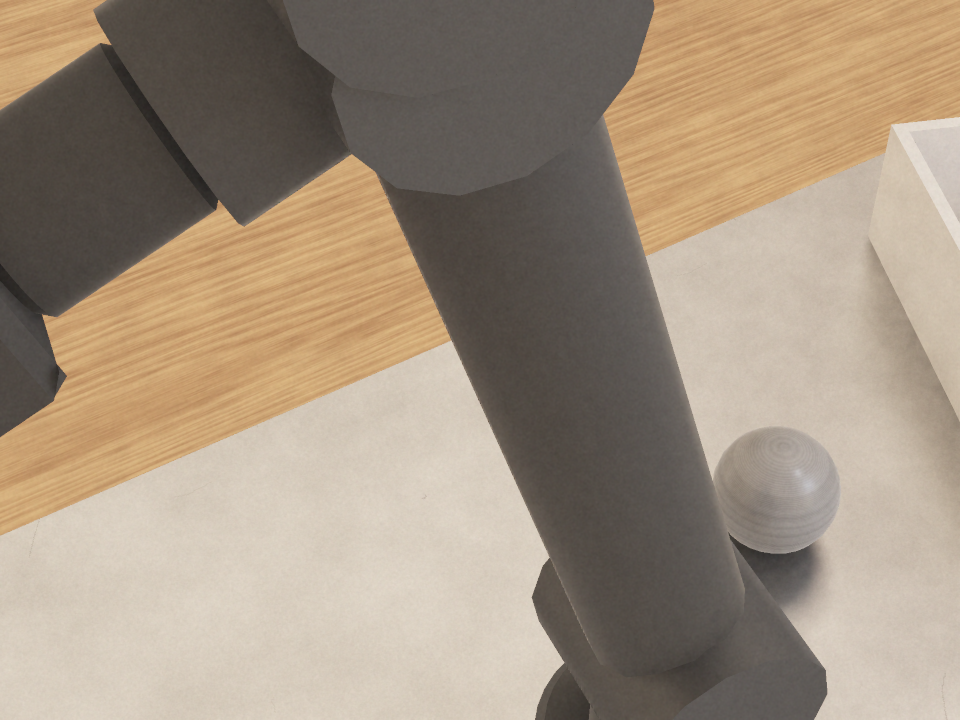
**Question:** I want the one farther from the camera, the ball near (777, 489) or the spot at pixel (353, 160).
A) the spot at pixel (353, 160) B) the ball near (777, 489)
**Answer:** A) the spot at pixel (353, 160)

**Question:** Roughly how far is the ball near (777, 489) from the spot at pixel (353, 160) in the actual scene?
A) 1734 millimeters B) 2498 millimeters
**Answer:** A) 1734 millimeters

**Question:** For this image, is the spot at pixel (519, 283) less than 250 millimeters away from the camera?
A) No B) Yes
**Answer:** A) No

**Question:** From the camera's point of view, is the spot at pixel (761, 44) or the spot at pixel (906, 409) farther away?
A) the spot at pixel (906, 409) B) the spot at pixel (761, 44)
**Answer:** B) the spot at pixel (761, 44)

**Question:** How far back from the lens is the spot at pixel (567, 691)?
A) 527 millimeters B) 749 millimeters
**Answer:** B) 749 millimeters

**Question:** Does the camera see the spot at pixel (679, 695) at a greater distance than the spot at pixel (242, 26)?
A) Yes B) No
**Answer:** A) Yes

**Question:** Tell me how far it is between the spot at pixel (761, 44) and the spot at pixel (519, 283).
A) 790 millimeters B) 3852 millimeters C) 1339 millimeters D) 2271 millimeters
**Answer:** D) 2271 millimeters

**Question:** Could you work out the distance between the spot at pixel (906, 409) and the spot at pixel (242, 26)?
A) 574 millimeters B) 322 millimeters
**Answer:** A) 574 millimeters

